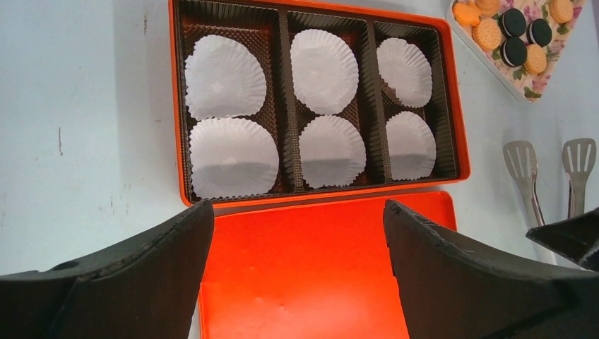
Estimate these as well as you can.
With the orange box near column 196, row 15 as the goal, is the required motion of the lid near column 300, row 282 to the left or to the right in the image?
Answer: left
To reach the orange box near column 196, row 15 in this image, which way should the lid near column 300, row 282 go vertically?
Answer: up
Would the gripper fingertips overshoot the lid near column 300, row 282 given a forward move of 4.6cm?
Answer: yep
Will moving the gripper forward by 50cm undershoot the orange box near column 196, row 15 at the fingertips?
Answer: nope
